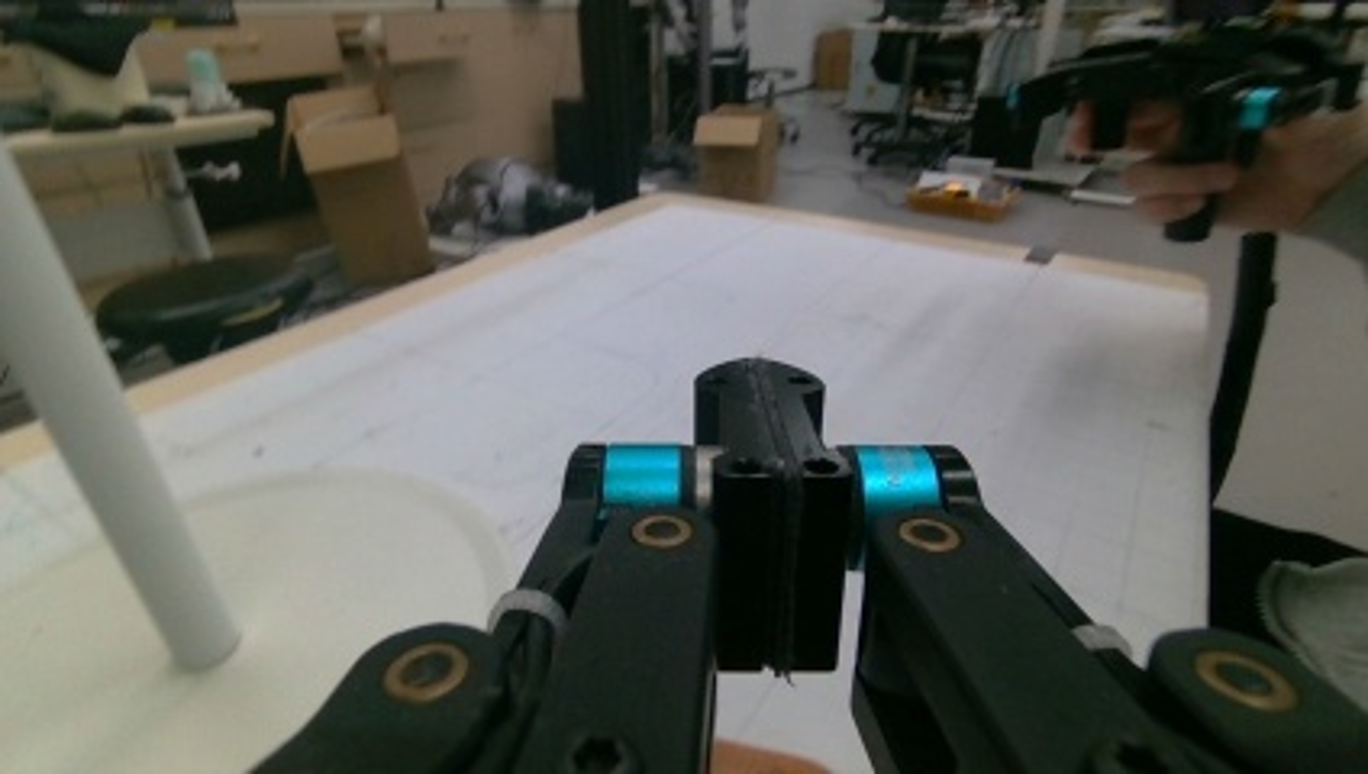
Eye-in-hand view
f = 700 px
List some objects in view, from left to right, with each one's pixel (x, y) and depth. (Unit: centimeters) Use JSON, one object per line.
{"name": "black round stool", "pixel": [195, 311], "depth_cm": 106.0}
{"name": "white round stand", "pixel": [317, 569], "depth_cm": 27.1}
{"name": "cardboard box", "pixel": [350, 146], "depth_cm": 203.6}
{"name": "cardboard box", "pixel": [737, 146], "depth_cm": 300.7}
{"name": "cardboard box", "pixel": [830, 49], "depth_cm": 519.1}
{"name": "orange tray", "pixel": [924, 201], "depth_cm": 296.1}
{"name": "office chair", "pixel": [943, 69], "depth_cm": 383.1}

